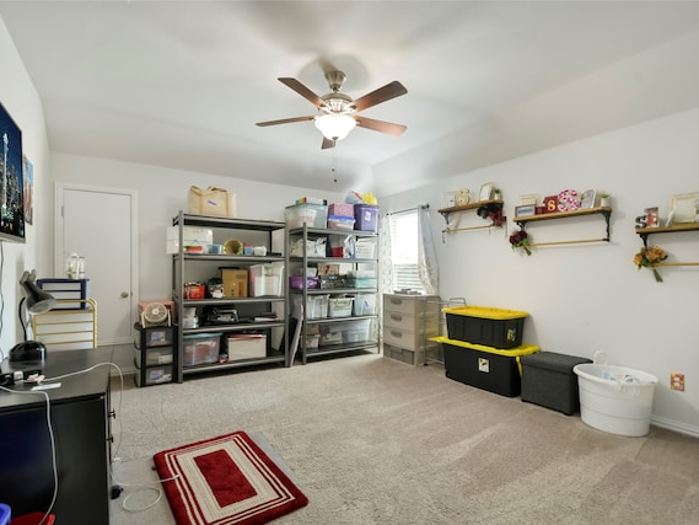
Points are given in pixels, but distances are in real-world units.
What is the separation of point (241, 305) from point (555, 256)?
3617mm

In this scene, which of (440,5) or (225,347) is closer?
(440,5)

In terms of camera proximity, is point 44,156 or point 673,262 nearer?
point 673,262

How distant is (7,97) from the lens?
206 cm

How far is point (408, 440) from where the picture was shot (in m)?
2.40

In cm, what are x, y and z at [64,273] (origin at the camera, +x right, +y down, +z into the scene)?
(-289, 11, 364)

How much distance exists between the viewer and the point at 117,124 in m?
3.44

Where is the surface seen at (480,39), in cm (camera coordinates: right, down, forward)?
(84, -142, 228)

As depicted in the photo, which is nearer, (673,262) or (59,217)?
(673,262)

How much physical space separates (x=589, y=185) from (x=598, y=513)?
98.7 inches

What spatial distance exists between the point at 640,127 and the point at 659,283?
48.0 inches

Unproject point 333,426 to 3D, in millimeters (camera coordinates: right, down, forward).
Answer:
(-117, 1201, 2629)

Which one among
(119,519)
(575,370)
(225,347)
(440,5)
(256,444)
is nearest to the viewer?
(119,519)

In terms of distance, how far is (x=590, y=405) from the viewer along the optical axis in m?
2.62

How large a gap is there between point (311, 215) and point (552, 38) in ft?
9.71

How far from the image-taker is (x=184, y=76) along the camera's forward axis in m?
2.72

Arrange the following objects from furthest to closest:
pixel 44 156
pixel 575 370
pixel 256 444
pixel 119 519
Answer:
pixel 44 156
pixel 575 370
pixel 256 444
pixel 119 519

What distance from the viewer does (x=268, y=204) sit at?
483 centimetres

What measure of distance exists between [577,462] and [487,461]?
1.77ft

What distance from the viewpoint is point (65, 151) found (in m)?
3.64

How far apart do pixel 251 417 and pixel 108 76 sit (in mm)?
2824

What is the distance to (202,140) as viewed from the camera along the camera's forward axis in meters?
3.86

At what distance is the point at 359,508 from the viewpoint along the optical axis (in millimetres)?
1737
